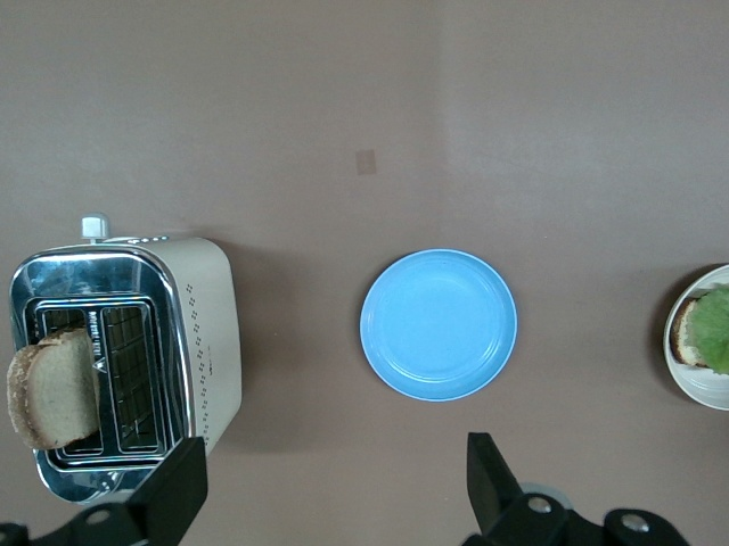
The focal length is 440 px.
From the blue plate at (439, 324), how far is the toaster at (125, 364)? 35.9 cm
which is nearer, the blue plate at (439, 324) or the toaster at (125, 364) the toaster
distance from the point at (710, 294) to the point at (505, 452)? 33.5 cm
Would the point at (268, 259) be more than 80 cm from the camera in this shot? no
